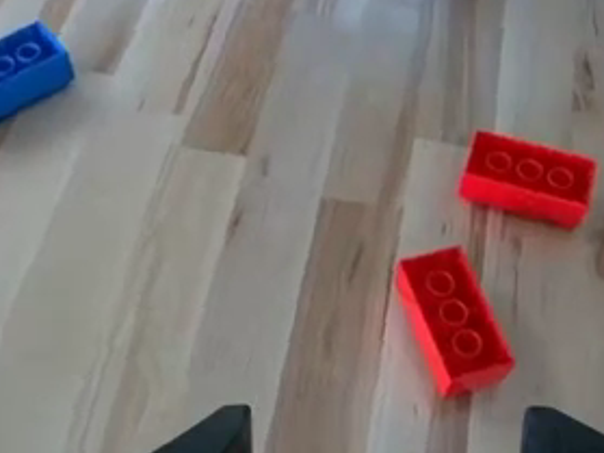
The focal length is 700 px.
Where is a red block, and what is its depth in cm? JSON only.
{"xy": [462, 339], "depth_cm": 31.5}
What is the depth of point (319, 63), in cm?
41.5
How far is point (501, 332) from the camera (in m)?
0.313
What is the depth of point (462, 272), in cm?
32.8
